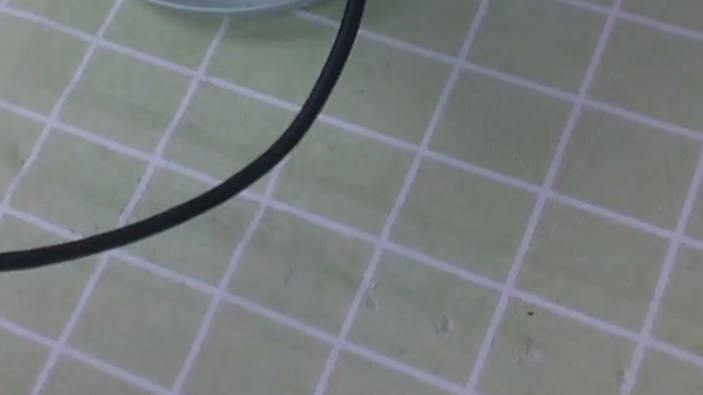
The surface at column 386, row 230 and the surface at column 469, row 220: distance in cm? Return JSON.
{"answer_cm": 3.0}
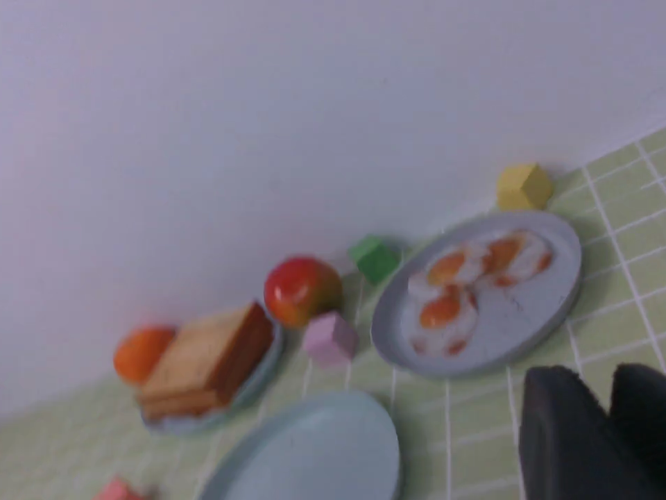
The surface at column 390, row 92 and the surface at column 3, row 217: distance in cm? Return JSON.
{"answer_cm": 45.0}
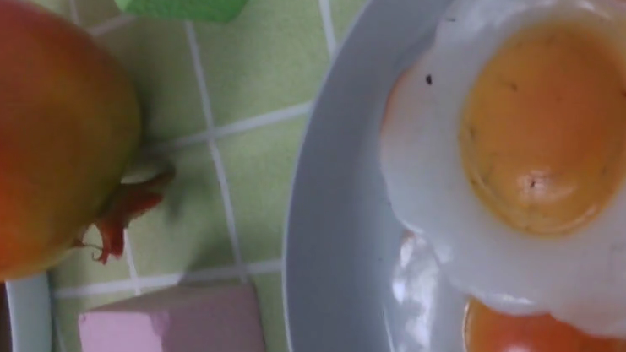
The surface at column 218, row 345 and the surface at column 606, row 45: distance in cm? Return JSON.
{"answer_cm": 12.9}
